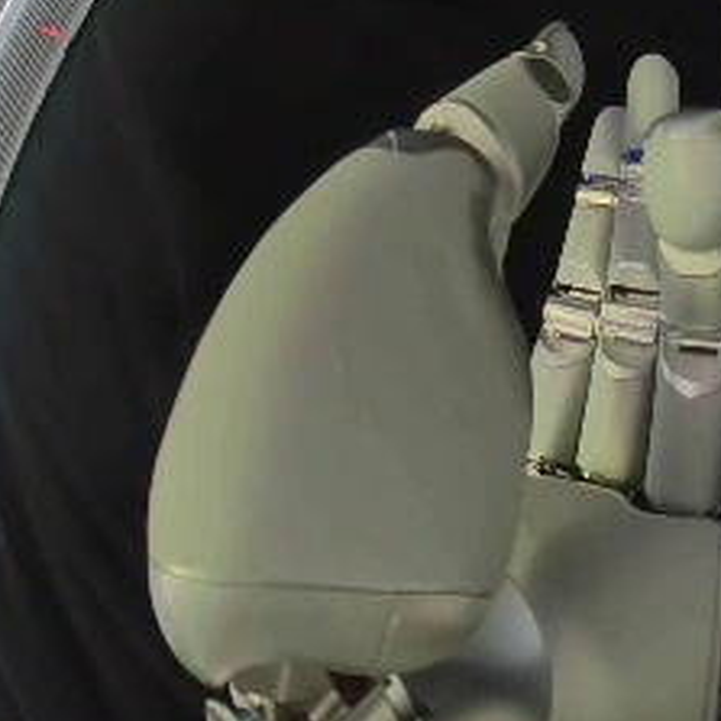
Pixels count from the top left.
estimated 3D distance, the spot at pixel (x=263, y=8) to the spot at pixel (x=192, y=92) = 19 centimeters
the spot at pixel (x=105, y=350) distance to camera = 82 centimeters
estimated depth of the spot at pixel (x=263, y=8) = 75 centimeters
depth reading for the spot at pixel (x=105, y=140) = 90 centimeters
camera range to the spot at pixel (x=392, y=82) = 63 centimeters
